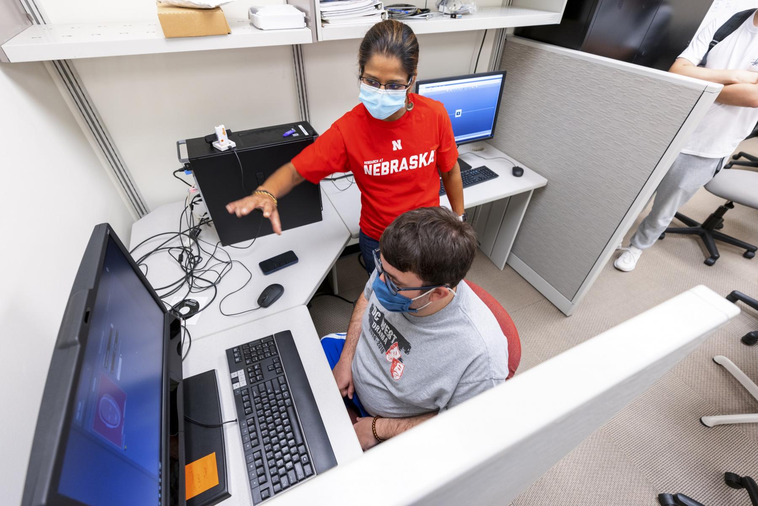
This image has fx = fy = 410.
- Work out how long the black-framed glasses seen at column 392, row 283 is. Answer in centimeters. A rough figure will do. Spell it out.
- Nineteen centimetres
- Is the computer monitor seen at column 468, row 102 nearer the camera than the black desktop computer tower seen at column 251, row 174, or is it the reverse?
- The black desktop computer tower
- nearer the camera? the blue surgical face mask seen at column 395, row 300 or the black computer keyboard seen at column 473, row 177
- The blue surgical face mask
